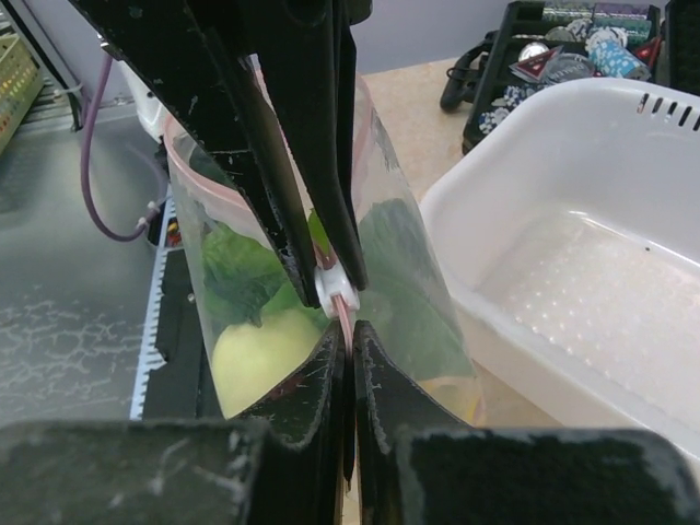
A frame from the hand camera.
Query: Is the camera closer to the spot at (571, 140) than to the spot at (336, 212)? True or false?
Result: false
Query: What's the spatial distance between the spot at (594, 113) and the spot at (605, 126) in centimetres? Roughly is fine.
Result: around 2 cm
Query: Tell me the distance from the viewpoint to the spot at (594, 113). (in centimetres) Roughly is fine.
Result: around 43 cm
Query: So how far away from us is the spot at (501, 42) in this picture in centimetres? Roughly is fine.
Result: around 65 cm
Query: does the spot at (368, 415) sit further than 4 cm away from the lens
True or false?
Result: true
